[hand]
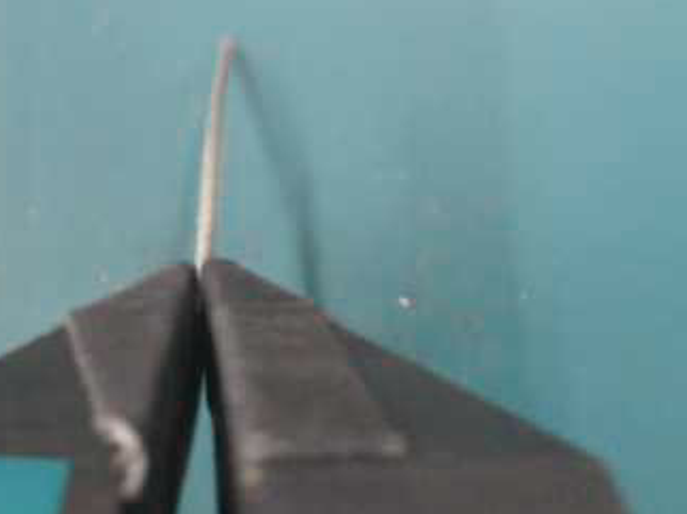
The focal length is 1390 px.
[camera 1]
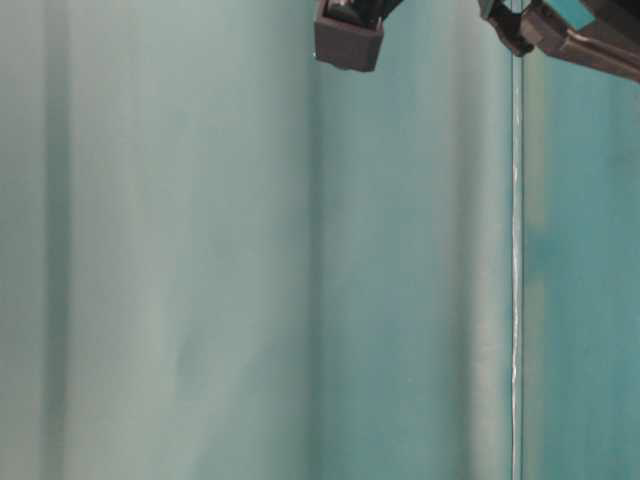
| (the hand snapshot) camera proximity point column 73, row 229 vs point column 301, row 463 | Point column 301, row 463 |
